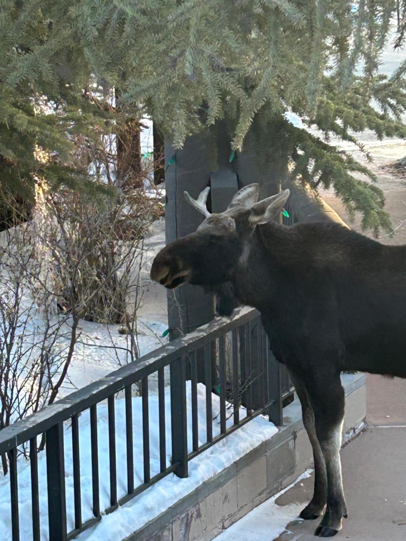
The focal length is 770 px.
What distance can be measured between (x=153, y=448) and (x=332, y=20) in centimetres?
301

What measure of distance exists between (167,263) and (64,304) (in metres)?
5.26

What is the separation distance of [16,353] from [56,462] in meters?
2.17

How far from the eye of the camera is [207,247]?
4355 mm

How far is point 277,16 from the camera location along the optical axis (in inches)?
125

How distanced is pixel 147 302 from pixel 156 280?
4.96m

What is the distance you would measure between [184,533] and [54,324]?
2187 mm

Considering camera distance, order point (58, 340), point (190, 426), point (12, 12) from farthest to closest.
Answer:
point (58, 340) → point (190, 426) → point (12, 12)

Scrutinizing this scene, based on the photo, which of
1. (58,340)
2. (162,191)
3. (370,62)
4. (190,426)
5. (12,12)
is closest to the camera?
(370,62)

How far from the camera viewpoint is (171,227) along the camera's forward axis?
6316 mm

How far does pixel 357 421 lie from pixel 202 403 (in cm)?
158

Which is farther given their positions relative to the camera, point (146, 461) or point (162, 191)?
point (162, 191)

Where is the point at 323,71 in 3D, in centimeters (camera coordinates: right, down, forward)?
(57, -94, 362)

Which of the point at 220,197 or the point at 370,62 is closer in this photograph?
the point at 370,62

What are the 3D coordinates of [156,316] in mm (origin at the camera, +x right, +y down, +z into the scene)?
(-585, 581, 9680)

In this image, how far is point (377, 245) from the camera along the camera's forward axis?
4.67 meters

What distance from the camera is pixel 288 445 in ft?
18.8

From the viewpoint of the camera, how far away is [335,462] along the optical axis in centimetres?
483

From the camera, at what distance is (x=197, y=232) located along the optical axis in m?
4.38

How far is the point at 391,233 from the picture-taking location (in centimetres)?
566

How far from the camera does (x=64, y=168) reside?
4.78m

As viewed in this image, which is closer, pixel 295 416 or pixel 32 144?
pixel 32 144

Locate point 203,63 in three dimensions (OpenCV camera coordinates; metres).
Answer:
(0.00, -0.83, 3.09)
